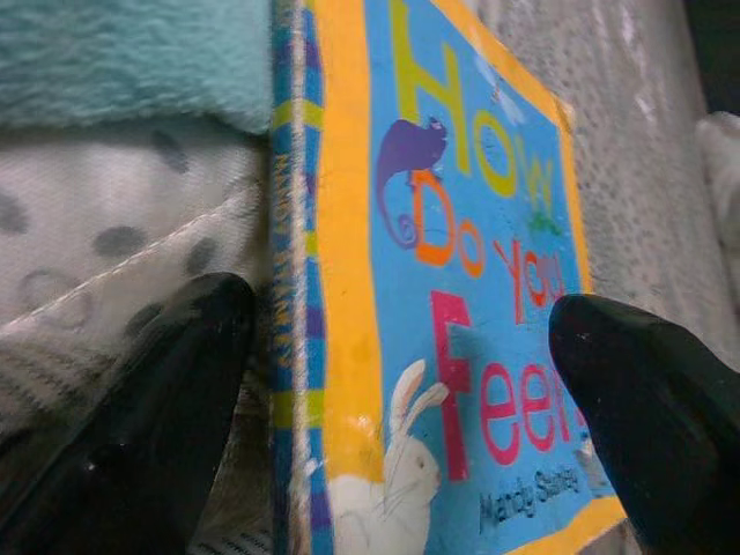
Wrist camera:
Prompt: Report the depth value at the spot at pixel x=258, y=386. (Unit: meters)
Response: 0.095 m

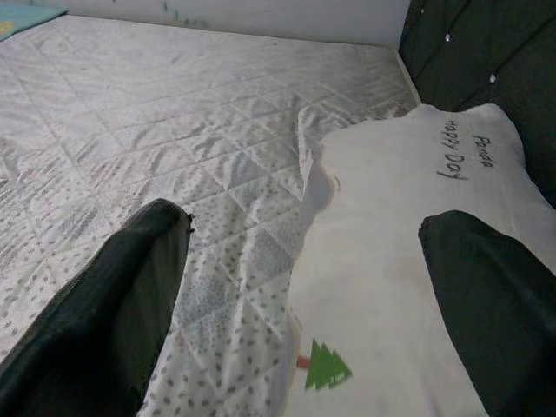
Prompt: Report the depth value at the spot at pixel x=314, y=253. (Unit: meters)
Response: 0.390 m

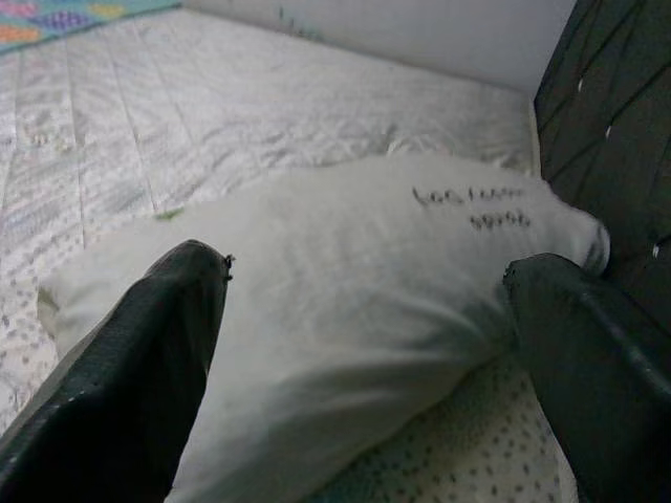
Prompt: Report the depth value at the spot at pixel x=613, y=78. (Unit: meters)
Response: 0.646 m

